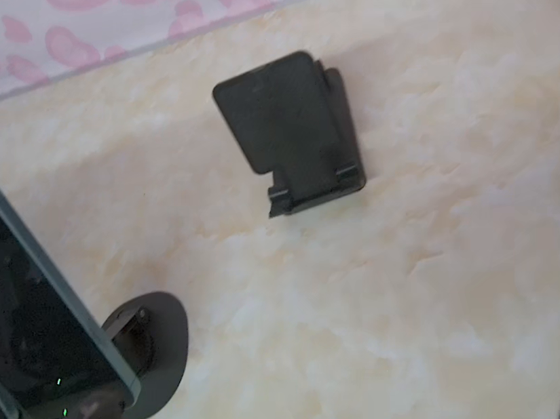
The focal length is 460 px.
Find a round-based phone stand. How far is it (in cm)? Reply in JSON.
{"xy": [144, 325], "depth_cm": 32.8}
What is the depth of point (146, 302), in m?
0.34
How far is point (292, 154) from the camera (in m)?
0.31
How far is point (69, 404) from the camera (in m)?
0.26
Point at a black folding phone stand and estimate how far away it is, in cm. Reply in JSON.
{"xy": [284, 104], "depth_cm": 28.9}
